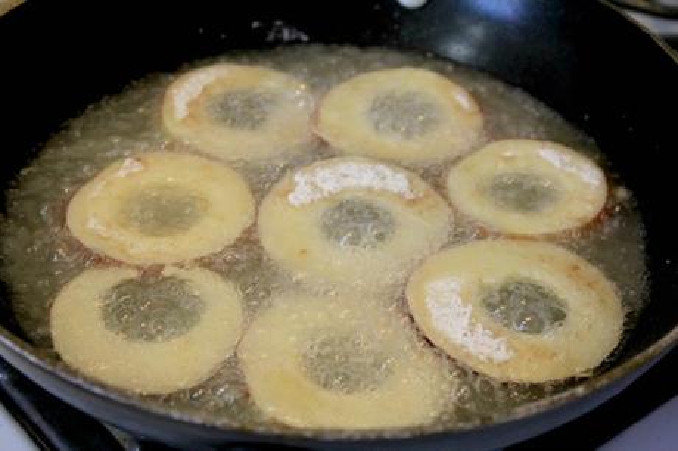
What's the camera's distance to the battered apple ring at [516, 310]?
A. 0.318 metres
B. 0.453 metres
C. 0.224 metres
B
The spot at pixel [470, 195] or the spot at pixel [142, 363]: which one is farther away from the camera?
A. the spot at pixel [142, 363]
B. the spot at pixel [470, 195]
B
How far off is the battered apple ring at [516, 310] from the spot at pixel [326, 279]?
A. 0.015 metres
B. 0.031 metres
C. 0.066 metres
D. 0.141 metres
C
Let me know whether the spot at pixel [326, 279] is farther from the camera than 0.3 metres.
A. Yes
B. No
A
